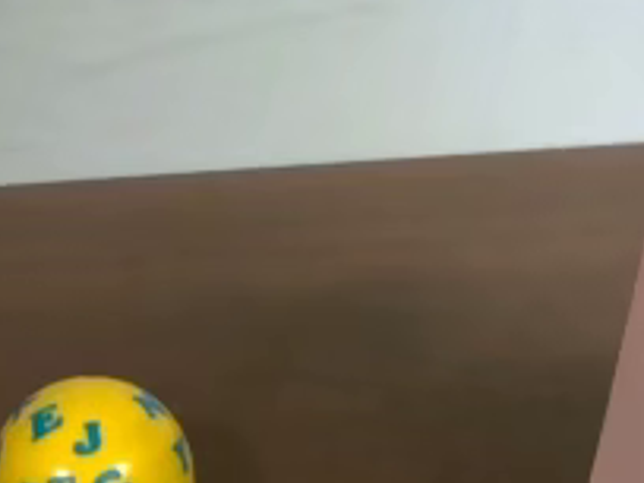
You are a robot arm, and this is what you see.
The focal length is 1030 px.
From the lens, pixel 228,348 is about 453 mm away.
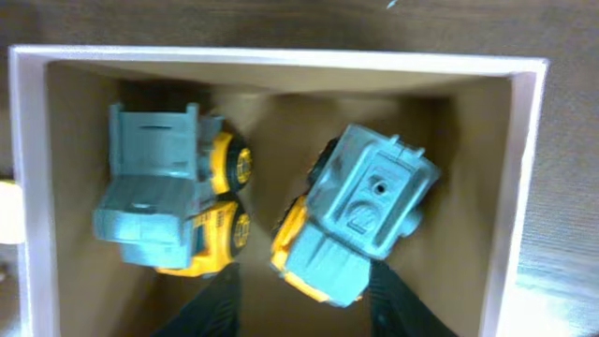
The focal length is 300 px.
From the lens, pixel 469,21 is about 186 mm away.
